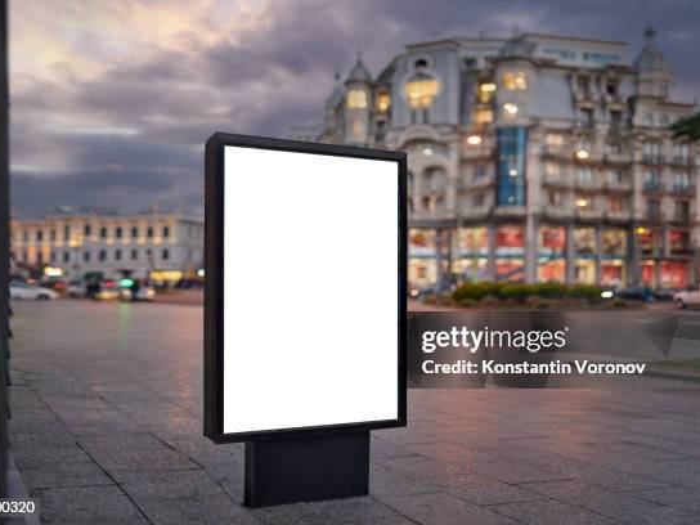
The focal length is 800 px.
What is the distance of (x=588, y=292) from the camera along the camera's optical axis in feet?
150

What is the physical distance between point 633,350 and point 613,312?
2816cm

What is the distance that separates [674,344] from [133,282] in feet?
174

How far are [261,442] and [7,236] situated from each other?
5.67 metres

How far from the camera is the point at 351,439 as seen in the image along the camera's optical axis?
599 cm

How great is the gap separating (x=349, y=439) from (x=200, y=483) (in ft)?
4.36

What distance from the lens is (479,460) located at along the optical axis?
7.48m

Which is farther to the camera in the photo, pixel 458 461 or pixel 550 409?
pixel 550 409

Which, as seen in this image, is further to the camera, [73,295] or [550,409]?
[73,295]

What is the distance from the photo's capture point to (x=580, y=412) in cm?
1070

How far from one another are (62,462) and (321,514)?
8.69ft

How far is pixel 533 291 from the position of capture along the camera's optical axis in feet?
146

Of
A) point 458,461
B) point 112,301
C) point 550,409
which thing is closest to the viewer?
point 458,461

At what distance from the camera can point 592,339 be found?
17125 millimetres

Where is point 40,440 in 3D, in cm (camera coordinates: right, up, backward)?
(-303, -174, -782)

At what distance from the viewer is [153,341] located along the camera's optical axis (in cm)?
2108

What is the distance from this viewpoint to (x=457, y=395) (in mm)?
12250

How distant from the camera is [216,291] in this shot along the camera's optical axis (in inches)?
207

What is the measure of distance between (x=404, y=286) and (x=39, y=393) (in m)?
7.11

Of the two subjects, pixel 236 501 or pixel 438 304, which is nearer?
pixel 236 501

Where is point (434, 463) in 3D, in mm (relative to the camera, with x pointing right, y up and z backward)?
(761, -1819, -7276)

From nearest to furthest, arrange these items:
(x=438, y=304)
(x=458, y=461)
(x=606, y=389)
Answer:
1. (x=458, y=461)
2. (x=606, y=389)
3. (x=438, y=304)

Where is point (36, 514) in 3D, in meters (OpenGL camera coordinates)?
(-1.99, -1.60, -5.08)
